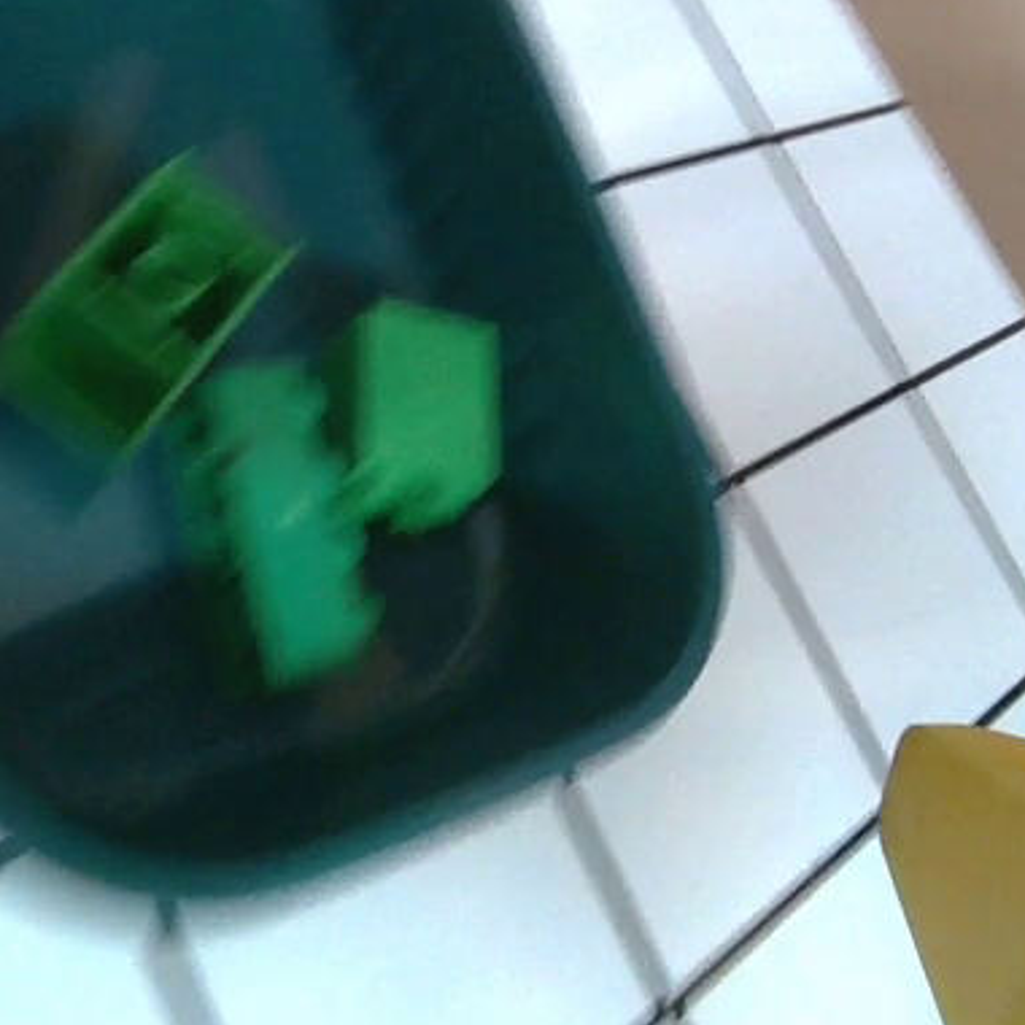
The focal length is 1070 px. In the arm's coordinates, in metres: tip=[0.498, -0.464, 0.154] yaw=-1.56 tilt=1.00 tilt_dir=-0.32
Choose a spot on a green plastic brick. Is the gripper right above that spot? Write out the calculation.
Green plastic brick: pixel (122, 330)
Spot straight below the gripper: (142, 830)
Gap right in the image ~ -0.007 m
Gap up in the image ~ 0.089 m
Image right, in the arm's axes = (cos(yaw), sin(yaw)) = (cos(-1.56), sin(-1.56)) = (0.011, -1.000)
Image up, in the arm's axes = (-sin(yaw), cos(yaw)) = (1.000, 0.011)
Move = gap right * image right + gap up * image up = -0.007 * (0.011, -1.000) + 0.089 * (1.000, 0.011) = (0.089, 0.008) m
Goal = tip + move = (0.498, -0.464) + (0.089, 0.008) = (0.587, -0.456) m
Length of the move = sqrt(0.089**2 + 0.008**2) = 0.089 m
Lined up (within 0.02 m)? 0.089 >= 0.02, so no
